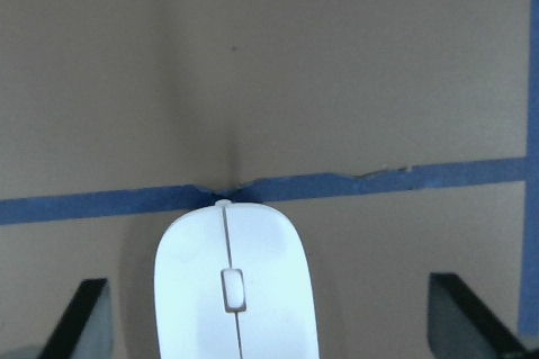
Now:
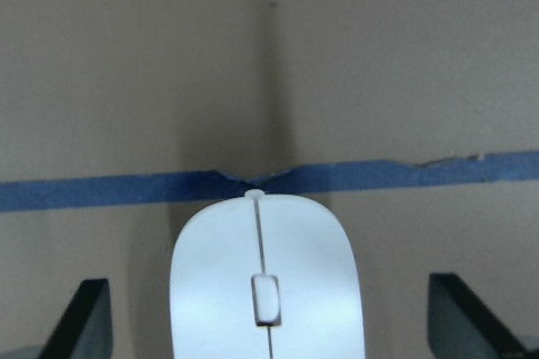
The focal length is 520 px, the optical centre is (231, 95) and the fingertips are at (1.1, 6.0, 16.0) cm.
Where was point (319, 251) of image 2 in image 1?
[276, 249]
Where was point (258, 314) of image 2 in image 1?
[227, 302]
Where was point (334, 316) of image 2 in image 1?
[290, 303]
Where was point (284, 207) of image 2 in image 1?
[247, 213]
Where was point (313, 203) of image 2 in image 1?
[271, 209]
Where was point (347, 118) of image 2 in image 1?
[297, 139]
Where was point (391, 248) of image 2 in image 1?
[338, 246]
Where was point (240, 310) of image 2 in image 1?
[212, 299]
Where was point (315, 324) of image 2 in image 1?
[275, 309]
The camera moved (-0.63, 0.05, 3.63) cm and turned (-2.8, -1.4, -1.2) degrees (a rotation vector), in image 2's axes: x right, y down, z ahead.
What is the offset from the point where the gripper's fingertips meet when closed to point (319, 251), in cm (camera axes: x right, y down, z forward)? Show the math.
Same point in image 1: (276, 249)
Lens distortion: small
With the camera's turn undone = (276, 249) rotated by (2.8, 1.4, 1.2) degrees = (285, 223)
Parallax in x = 285 - 319 = -34 px
Pixels from centre = 285 - 231 = 54 px
Depth = (focal length * move right - pixels from centre * move ahead) / parallax = (520 * (-0.63) - 54 * 3.63) / (-34) = (-327.6 - 196.02) / (-34) = -523.62 / (-34) = 15.4 cm
Right of the camera = (x - centre x) * depth / focal length = (319 - 231) * 15.4 / 520 = 2.6 cm
Down from the camera = (y - centre y) * depth / focal length = (251 - 95) * 15.4 / 520 = 4.6 cm
Offset = (right, down, depth) - fingertips = (2.6, 4.6, 15.4) - (1.1, 6.0, 16.0) = (1.5, -1.4, -0.6) cm
Between the fingers? maybe
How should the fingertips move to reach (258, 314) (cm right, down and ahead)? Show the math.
Same point in image 1: (227, 302)
Lens distortion: small
With the camera's turn undone = (227, 302) rotated by (2.8, 1.4, 1.2) degrees = (236, 273)
Parallax in y = 273 - 314 = -41 px
Pixels from centre = 273 - 95 = 178 px
Depth = (focal length * move down - pixels from centre * move ahead) / parallax = (520 * 0.05 - 178 * 3.63) / (-41) = (26 - 646.14) / (-41) = -620.14 / (-41) = 15.1 cm
Right of the camera = (x - centre x) * depth / focal length = (258 - 231) * 15.1 / 520 = 0.8 cm
Down from the camera = (y - centre y) * depth / focal length = (314 - 95) * 15.1 / 520 = 6.4 cm
Offset = (right, down, depth) - fingertips = (0.8, 6.4, 15.1) - (1.1, 6.0, 16.0) = (-0.3, 0.4, -0.9) cm
Between the fingers? yes
